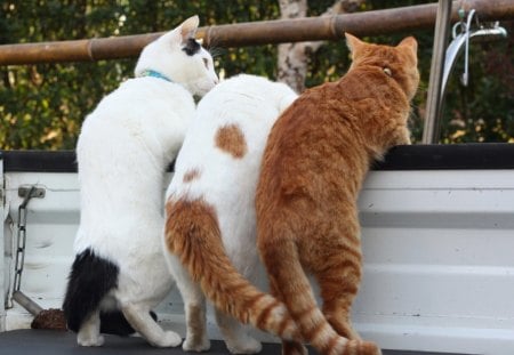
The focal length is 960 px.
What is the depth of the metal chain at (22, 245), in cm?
316.0
